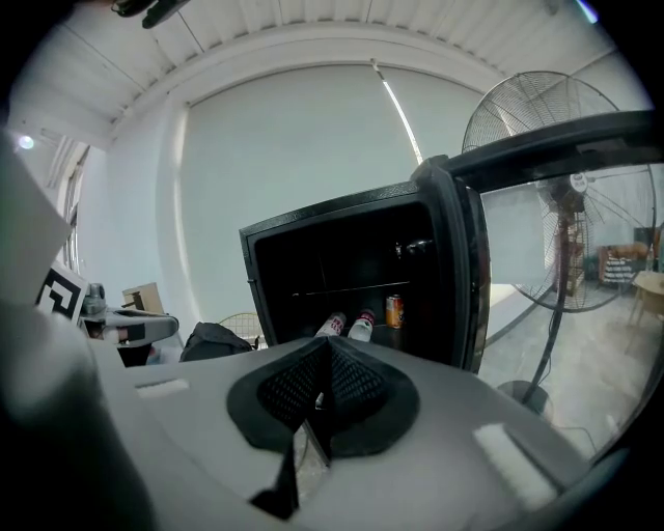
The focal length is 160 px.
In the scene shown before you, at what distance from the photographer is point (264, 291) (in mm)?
300

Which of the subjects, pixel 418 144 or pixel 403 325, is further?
pixel 418 144

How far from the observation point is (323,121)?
2.703ft

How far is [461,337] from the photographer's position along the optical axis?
0.523ft

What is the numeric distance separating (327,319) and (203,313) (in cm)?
101.9

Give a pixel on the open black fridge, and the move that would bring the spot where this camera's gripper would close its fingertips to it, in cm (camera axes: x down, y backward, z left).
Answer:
(332, 258), offset (-6.6, -45.6, -2.1)

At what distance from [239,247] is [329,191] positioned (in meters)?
0.65

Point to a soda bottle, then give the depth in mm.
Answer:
[360,325], 459 mm

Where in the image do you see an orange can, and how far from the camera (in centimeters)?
[393,311], 48.2 centimeters

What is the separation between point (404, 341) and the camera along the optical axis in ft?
1.46

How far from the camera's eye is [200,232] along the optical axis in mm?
892

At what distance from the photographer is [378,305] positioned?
0.56m

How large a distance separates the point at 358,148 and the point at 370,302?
0.90 m

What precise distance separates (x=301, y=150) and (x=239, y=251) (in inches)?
29.01

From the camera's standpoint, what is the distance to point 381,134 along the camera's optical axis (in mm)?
832

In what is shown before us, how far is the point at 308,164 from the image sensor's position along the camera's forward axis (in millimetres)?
856

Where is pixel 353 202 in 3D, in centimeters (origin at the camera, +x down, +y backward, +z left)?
(-9.3, -23.4, -3.8)

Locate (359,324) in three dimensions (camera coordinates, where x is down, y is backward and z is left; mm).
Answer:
(192, -465, -96)

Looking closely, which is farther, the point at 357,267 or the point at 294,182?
the point at 294,182

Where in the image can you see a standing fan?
[529,103]

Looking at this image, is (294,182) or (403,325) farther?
(294,182)
